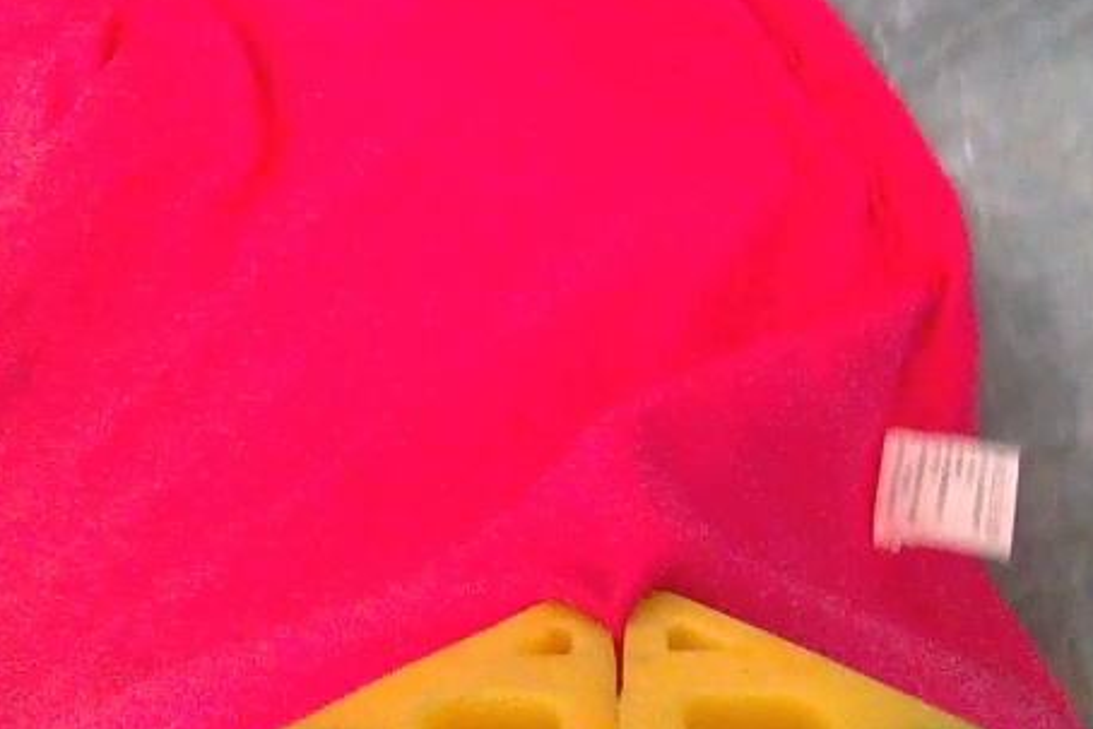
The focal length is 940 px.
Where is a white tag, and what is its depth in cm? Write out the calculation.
Location: (947, 492)
Edges: (878, 488), (1017, 501)
Size in pixels = √((1017 − 878)² + (501 − 488)²) = 140 px
Real size ≈ 4.1 cm
Distance from the camera = focal length × real size ÷ size in pixels = 940 × 4.1 ÷ 140 = 27.5 cm
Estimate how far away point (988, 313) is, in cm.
29.1
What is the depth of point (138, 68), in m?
0.395
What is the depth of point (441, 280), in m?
0.346
